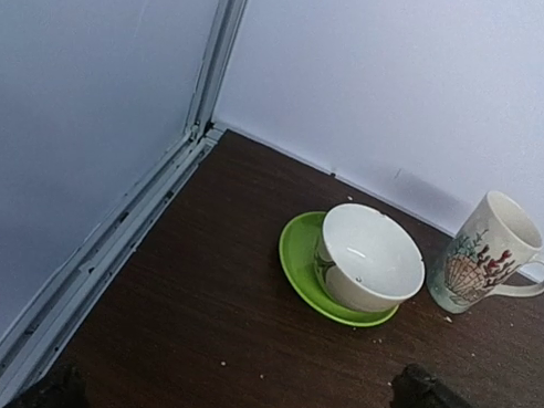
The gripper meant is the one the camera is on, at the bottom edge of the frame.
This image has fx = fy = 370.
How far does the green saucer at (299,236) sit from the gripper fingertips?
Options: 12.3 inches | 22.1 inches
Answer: 12.3 inches
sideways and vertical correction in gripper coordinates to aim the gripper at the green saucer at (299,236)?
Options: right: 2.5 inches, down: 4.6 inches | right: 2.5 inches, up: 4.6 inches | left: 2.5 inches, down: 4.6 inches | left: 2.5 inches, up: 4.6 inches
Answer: right: 2.5 inches, down: 4.6 inches
